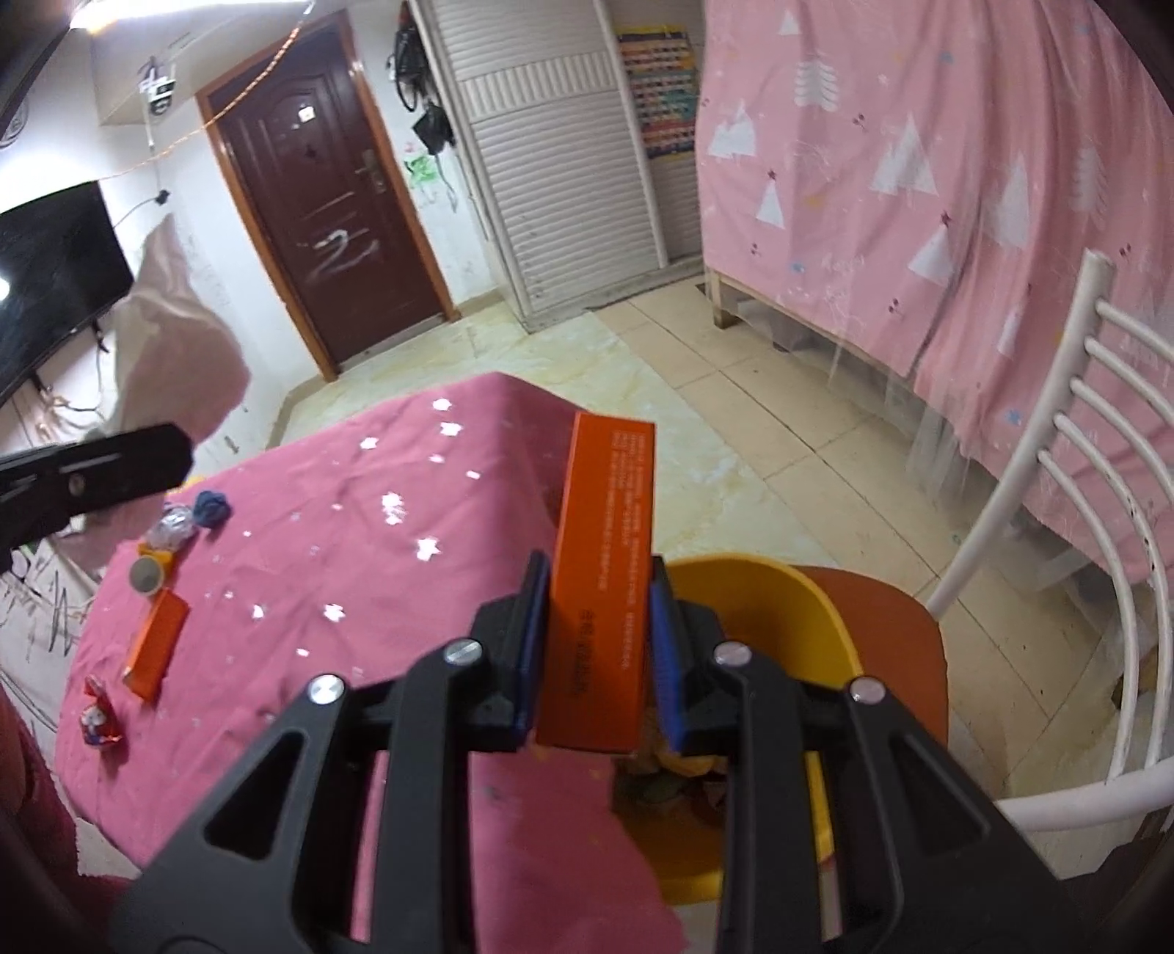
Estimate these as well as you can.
Operator: Tell me the width of the orange carton seen at [593, 674] in the real world. Report lengths in inches.
Robot: ~0.9 inches
Operator: What depth does the camera see the orange carton seen at [593, 674] at? Report lengths in inches.
Robot: ~3.6 inches
